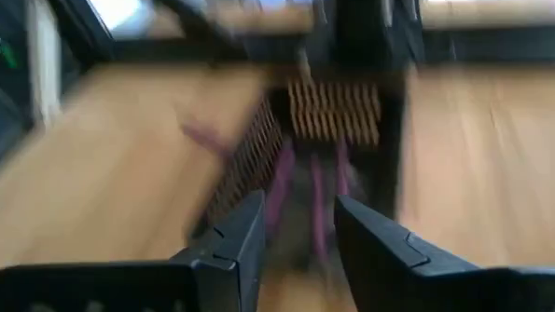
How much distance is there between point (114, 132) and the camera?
345 millimetres

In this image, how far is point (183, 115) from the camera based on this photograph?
34.3 centimetres

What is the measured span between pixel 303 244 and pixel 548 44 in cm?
30.5

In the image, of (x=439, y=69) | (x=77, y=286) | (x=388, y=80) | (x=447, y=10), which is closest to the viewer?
(x=77, y=286)

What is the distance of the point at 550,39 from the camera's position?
0.289m

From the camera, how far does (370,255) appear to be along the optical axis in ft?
0.251

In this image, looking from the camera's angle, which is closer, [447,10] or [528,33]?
[528,33]

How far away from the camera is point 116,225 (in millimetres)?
258

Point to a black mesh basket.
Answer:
(255, 163)

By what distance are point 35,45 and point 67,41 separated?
40mm

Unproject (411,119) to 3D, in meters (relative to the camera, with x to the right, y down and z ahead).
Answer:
(0.124, -0.034, 0.278)

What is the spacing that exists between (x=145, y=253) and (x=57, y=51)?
0.987ft

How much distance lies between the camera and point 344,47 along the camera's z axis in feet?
0.992

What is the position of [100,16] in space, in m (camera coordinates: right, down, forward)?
(-0.242, -0.191, 0.411)

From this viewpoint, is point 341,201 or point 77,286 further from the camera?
point 341,201

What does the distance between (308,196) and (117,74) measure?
14.05 inches

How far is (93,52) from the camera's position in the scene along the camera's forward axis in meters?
0.403

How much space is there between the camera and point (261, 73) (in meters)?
0.367
